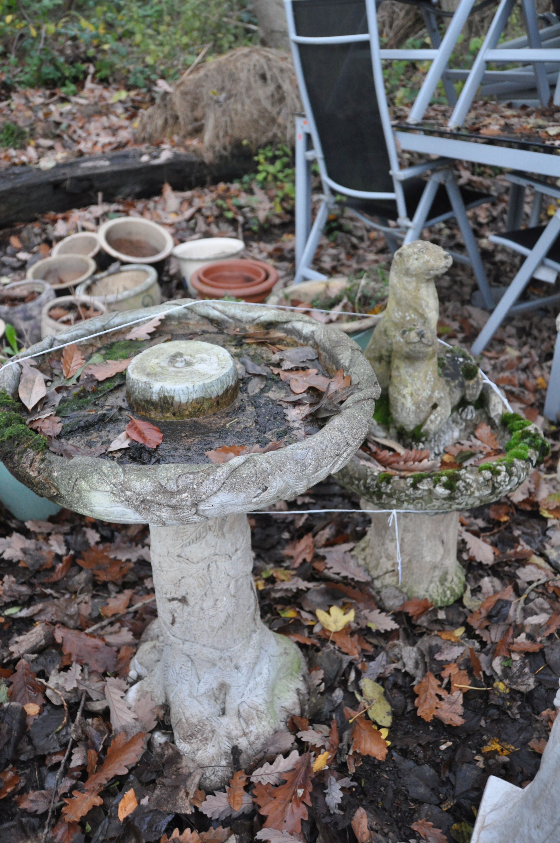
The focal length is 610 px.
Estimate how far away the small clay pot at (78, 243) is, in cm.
433.6
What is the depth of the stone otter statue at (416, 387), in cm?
216.8
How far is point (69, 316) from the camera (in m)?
3.38
